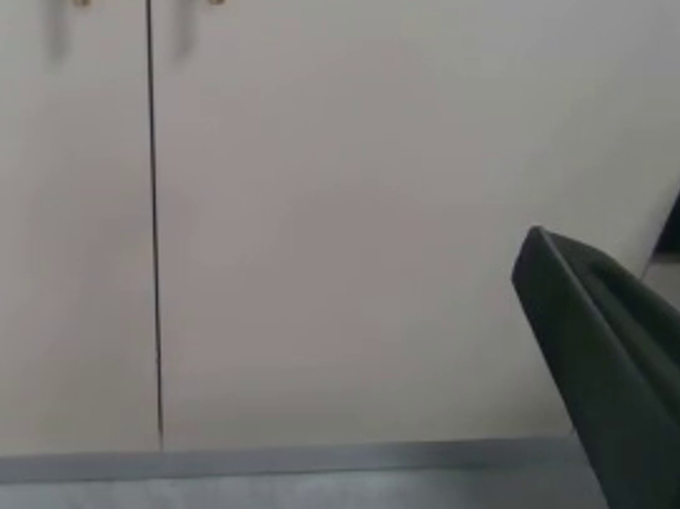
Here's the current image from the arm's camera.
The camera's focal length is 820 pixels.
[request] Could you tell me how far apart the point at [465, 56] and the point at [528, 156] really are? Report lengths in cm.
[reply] 10.3 cm.
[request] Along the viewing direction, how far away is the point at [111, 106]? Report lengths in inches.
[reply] 21.7 in.
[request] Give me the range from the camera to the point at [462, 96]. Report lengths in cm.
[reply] 60.5 cm.
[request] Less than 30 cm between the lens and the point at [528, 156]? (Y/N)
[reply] N.
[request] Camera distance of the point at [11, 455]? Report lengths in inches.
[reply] 29.1 in.
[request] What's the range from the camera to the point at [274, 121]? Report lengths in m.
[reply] 0.585 m.
